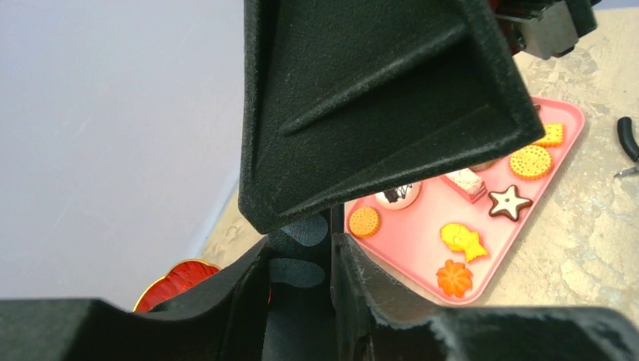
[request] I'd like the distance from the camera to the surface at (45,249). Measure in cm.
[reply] About 52.2 cm.
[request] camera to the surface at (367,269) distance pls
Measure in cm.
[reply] Looks like 10.0 cm.
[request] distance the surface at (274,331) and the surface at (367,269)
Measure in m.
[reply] That's roughly 0.052 m.
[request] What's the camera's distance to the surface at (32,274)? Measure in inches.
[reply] Somewhere near 20.4 in.
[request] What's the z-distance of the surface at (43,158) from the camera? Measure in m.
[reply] About 0.499 m from the camera.
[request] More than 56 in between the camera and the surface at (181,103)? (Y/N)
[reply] N
